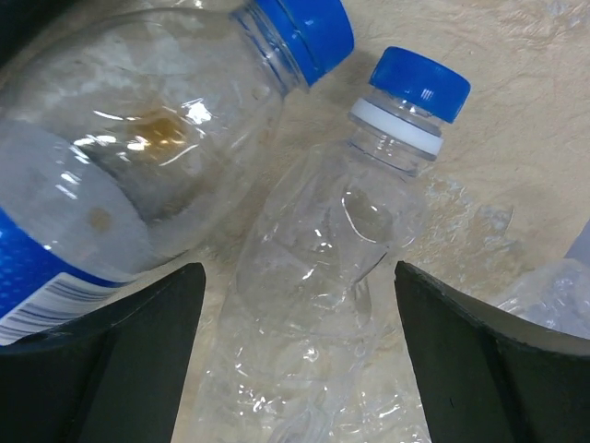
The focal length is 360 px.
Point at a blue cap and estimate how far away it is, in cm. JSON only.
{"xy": [412, 77], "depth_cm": 10.4}
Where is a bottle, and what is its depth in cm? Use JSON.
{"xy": [300, 328], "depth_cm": 19.1}
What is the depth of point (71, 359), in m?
0.065
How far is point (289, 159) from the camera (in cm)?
15.2
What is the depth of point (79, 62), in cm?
10.4
